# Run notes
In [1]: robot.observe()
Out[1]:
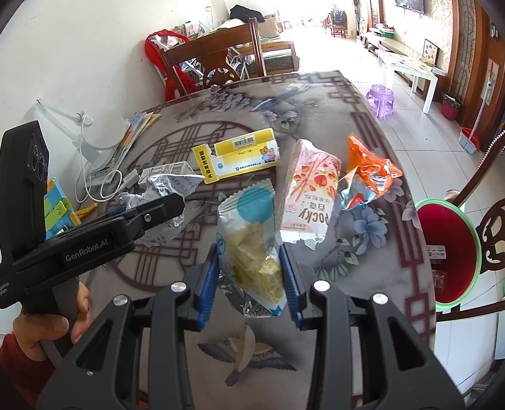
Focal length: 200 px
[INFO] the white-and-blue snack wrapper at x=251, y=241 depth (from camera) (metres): 0.106
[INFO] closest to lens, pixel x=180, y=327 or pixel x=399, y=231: pixel x=180, y=327
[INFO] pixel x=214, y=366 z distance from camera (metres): 0.200
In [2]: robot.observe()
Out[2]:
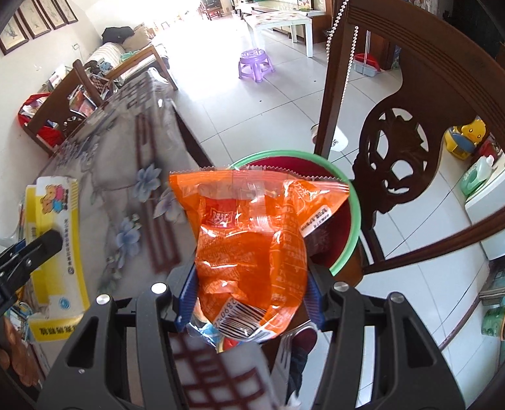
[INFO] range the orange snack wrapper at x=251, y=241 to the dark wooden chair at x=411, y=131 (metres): 0.294
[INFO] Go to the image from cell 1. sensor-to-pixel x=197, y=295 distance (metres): 0.074
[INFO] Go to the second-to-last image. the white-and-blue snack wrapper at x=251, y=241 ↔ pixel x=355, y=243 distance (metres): 0.205
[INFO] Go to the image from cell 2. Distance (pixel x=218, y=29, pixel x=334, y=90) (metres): 3.601
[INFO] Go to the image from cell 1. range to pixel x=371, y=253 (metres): 0.233
